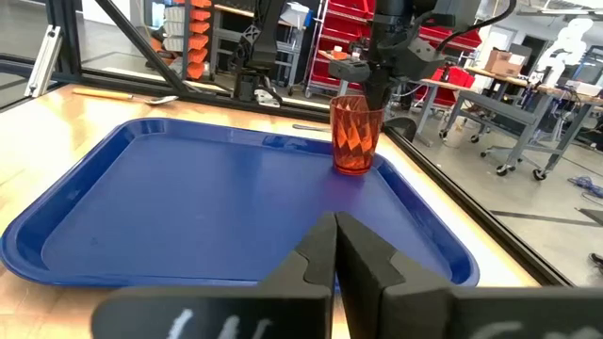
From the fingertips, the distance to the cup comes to 0.380 m.
